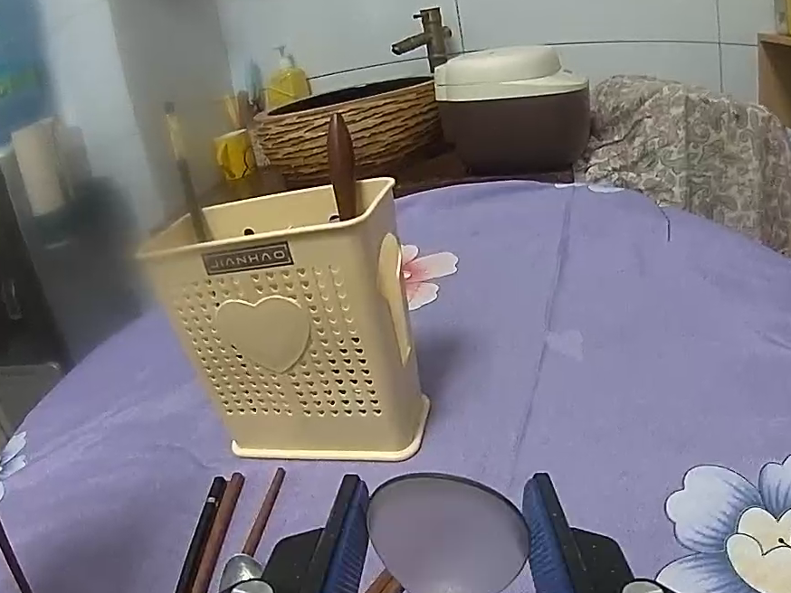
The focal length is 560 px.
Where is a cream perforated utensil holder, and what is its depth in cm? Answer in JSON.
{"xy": [290, 318], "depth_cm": 28.4}
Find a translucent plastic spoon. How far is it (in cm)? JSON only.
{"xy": [452, 539], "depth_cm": 12.3}
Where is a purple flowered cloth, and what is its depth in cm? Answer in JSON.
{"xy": [718, 412], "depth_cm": 31.8}
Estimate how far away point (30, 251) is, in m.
0.808
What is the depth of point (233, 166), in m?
1.160
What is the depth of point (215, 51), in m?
1.143
